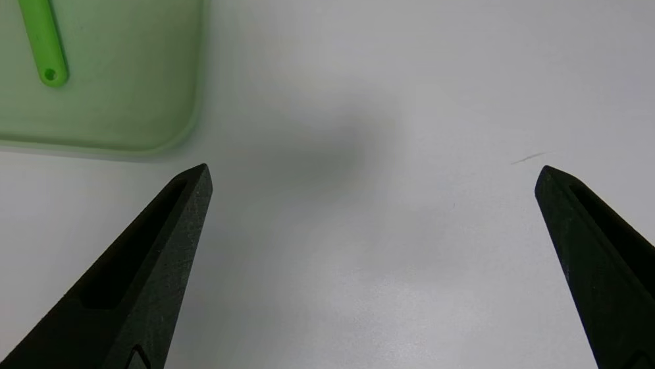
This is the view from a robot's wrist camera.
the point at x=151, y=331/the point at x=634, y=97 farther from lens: the point at x=634, y=97
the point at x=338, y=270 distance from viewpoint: 255 millimeters
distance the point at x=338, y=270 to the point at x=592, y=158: 172 millimeters
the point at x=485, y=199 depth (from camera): 259 millimeters
